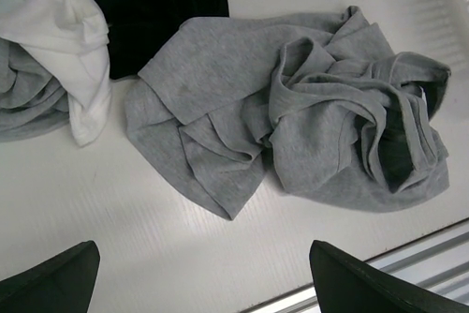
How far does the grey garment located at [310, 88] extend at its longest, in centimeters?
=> around 28.2 cm
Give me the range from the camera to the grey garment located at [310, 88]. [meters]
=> around 0.298 m
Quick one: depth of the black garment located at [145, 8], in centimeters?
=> around 32.9 cm
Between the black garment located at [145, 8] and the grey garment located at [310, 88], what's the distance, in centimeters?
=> around 16.5 cm
